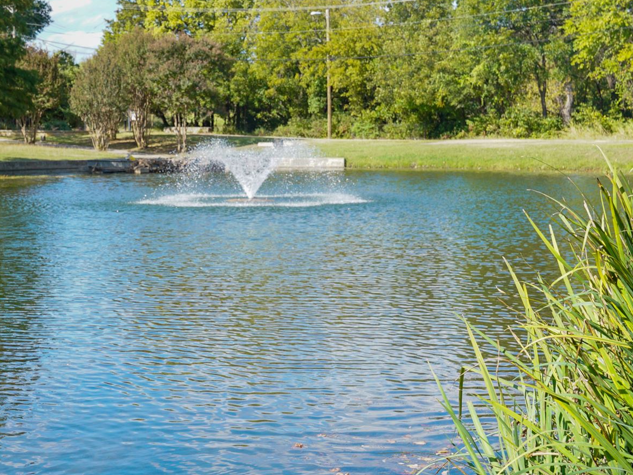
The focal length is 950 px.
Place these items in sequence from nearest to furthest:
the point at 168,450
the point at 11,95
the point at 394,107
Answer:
the point at 168,450 < the point at 11,95 < the point at 394,107

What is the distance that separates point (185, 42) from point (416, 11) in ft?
50.1

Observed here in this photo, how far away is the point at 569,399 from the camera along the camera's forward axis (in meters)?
3.38

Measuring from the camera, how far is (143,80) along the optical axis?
47661 millimetres

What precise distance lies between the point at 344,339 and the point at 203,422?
8.70ft

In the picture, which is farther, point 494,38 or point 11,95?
point 494,38

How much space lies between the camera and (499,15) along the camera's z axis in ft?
165

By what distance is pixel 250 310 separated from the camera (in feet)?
32.8

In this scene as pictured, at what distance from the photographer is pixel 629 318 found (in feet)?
11.1

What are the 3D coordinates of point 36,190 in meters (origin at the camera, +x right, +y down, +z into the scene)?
(-7.67, -1.29, 25.70)

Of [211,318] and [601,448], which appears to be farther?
[211,318]

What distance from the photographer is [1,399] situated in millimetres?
6754

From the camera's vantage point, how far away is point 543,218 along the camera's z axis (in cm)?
1803

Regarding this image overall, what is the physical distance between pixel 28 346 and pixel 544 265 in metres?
7.05

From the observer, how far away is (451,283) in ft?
38.1

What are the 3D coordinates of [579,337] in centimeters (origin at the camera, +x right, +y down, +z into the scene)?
(87, 33, 322)

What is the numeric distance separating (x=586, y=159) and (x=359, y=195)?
10.5 meters

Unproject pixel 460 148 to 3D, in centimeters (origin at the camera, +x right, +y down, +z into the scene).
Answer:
(567, -352, 3838)

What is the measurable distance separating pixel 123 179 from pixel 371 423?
26.3 meters

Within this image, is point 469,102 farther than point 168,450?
Yes

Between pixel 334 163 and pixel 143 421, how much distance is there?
30.1 metres

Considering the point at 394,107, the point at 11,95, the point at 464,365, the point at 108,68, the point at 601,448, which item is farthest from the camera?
the point at 394,107

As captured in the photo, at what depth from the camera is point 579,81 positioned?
166 ft
